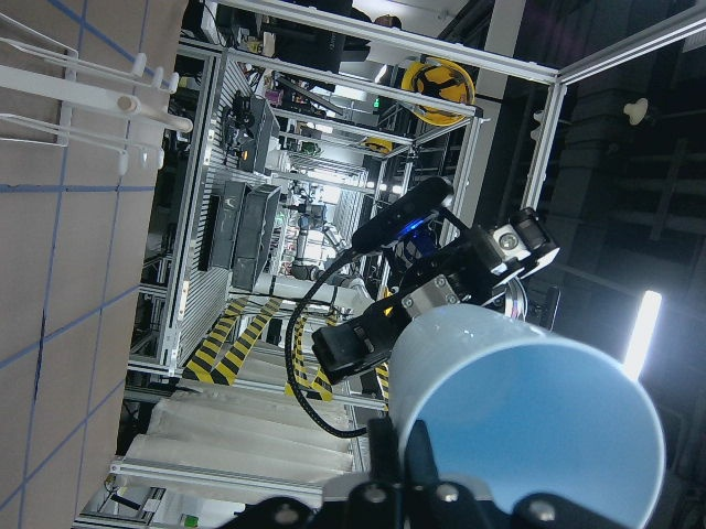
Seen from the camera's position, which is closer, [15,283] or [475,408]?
[475,408]

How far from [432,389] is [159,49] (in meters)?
1.113

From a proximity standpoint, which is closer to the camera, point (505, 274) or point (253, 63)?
point (505, 274)

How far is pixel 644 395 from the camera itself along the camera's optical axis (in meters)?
0.141

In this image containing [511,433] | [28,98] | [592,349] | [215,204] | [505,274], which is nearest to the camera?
[592,349]

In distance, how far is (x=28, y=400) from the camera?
0.783m

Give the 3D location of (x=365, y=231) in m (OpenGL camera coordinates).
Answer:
(0.007, 0.026, -0.388)

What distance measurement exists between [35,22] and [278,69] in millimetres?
1165

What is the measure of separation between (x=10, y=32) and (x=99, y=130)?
28.8 cm

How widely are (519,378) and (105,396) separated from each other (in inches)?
46.05

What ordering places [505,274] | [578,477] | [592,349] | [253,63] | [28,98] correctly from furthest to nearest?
[253,63] > [28,98] > [505,274] > [578,477] > [592,349]

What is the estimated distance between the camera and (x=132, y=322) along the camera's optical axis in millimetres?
1252

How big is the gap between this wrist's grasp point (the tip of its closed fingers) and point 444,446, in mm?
53

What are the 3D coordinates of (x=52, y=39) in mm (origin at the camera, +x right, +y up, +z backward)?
(-386, 290, -648)

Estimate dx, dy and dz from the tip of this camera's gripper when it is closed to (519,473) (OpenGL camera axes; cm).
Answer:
(4.9, -2.0, -3.1)

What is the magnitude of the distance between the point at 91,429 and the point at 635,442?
119.1cm

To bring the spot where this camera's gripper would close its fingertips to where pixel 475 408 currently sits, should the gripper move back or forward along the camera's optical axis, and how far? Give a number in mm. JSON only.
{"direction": "forward", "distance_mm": 57}

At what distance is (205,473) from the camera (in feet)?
4.700

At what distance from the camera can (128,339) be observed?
125.2 cm

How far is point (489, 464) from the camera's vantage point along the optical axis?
200 millimetres

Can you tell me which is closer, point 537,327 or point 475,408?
point 537,327

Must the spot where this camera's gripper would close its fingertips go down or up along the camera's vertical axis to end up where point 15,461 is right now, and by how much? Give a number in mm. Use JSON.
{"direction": "down", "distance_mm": 242}

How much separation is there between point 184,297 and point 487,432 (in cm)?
175.5

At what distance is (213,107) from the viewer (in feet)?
5.672

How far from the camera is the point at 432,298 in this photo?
29.8 cm

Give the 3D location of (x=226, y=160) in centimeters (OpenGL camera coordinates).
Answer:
(-51.2, 42.1, -202.5)

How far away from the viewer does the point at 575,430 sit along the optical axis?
0.177 m
